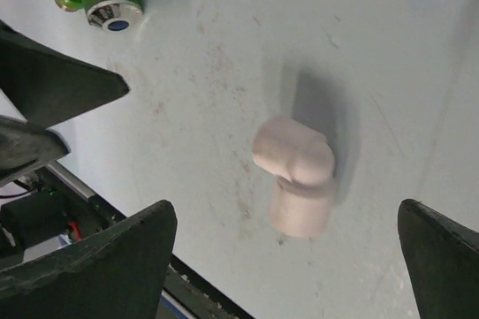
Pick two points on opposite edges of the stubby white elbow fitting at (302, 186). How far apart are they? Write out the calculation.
Actual size ≈ 7.1 cm
Edges: (282, 116), (316, 235)
Apparent size = sqrt((316 - 282)^2 + (235 - 116)^2) = 124 px
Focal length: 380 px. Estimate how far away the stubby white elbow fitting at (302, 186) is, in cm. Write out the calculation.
Distance = focal length * actual size / apparent size = 380 * 7.1 / 124 = 21.8 cm
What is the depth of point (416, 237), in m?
0.127
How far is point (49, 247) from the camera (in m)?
0.478
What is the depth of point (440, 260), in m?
0.106
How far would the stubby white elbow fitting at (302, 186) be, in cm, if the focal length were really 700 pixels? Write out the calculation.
Distance = focal length * actual size / apparent size = 700 * 7.1 / 124 = 40.1 cm
